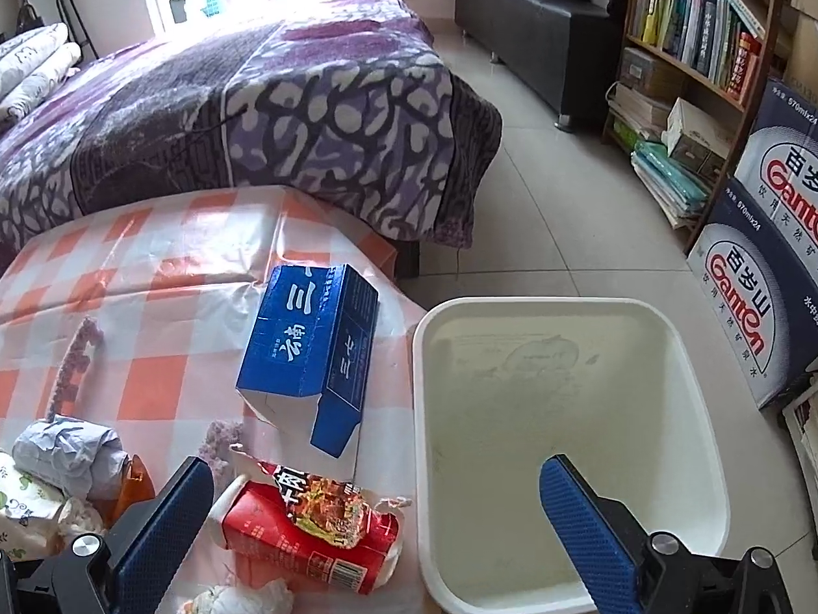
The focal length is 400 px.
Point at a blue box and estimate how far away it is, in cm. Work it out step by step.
Position in the image: (305, 361)
Endpoints: (249, 341), (368, 367)
Apparent size = √((368 - 249)² + (367 - 341)²) = 122 px
True size ≈ 7.7 cm
Depth = focal length × true size / apparent size = 400 × 7.7 / 122 = 25.2 cm
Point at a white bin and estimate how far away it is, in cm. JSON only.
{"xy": [518, 381], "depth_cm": 36.8}
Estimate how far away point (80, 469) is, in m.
0.189
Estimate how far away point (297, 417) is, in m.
0.219
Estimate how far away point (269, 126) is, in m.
0.402
